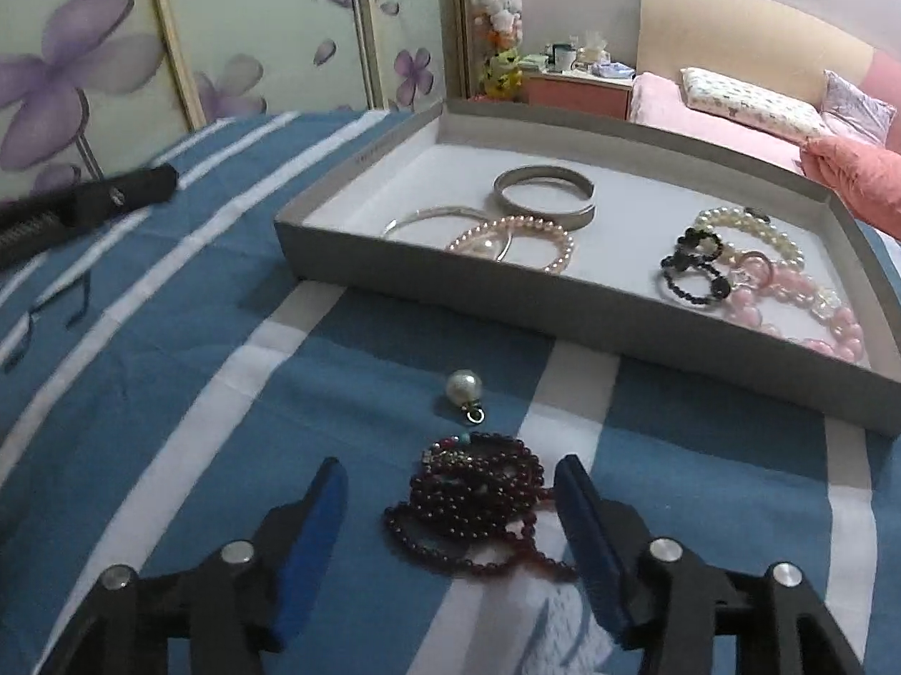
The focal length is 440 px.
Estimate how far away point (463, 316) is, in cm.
18.8
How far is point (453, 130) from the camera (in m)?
0.316
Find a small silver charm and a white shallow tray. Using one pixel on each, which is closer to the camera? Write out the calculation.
Small silver charm: at (463, 387), depth: about 15.3 cm
White shallow tray: at (653, 178), depth: about 26.9 cm
Compare the depths: 15.3 < 26.9
Closer to the camera: small silver charm
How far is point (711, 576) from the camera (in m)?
0.063
